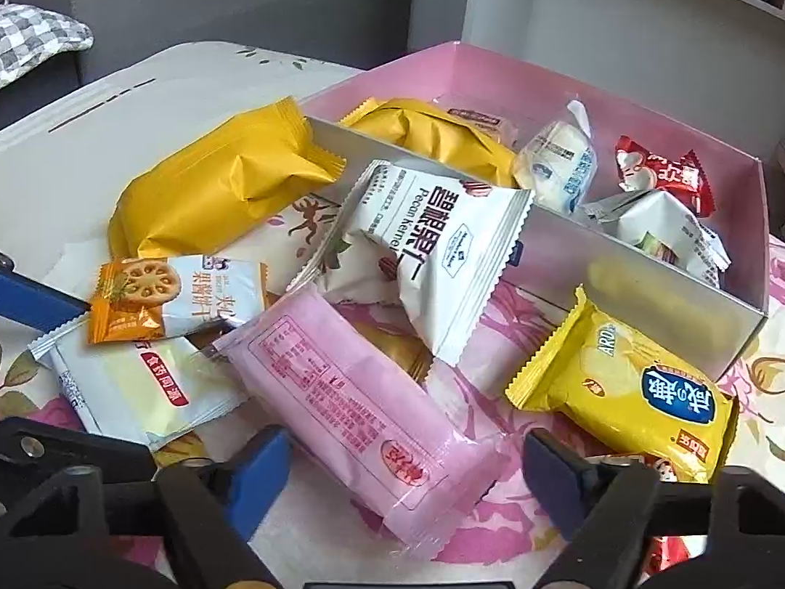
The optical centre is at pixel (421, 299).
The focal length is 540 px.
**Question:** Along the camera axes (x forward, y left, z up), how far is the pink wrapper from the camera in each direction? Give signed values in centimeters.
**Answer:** (15.6, 1.9, -2.8)

